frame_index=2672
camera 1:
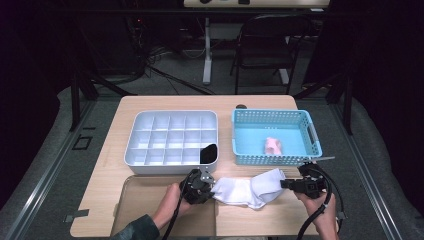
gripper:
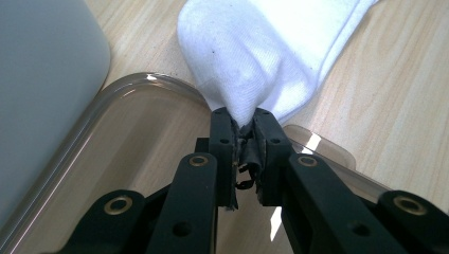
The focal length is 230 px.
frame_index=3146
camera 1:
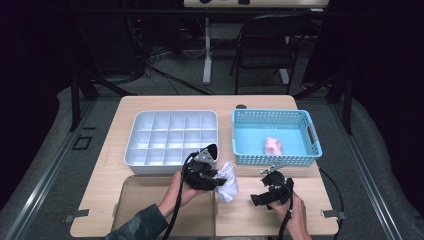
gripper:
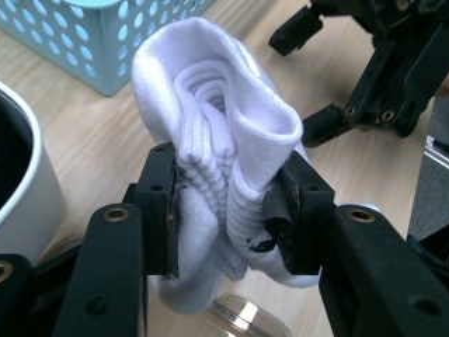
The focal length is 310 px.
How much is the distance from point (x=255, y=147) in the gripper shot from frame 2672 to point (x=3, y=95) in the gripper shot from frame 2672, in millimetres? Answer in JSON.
{"answer_mm": 90}
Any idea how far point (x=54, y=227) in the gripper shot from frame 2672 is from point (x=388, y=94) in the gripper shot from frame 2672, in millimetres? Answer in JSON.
{"answer_mm": 198}
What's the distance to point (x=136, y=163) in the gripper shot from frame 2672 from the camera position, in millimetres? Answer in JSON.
{"answer_mm": 123}
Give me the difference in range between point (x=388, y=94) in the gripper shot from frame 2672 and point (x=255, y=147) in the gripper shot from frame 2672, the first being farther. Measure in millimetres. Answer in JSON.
{"answer_mm": 48}
